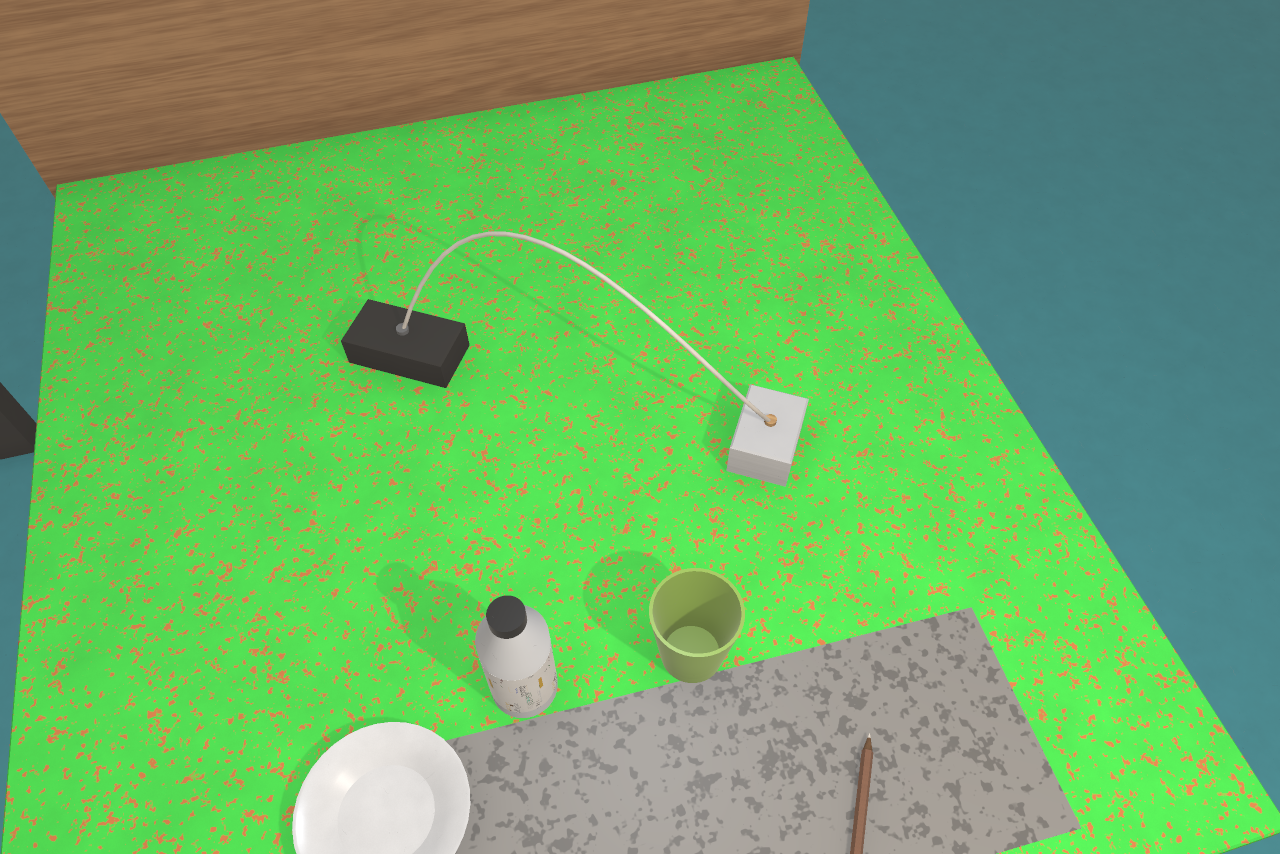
Where along the depth axis is the bottle @ (517, 657), counting from the camera? [cm] -> I'd say 74.4 cm.
Check which of the surface at (452, 350) and the plate @ (384, 795) is farther from the camera. -> The surface at (452, 350) is deeper.
is the surface at (491, 605) further away than 40 cm from cam -> yes
How far from the camera would you say the surface at (328, 759) is? [cm] -> Roughly 79.7 cm from the viewpoint.
How much distance separates the camera from the cup @ (695, 622)? [cm] -> 87.7 cm.
Quick one: depth of the surface at (468, 225)? [cm] -> Estimated at 119.0 cm.
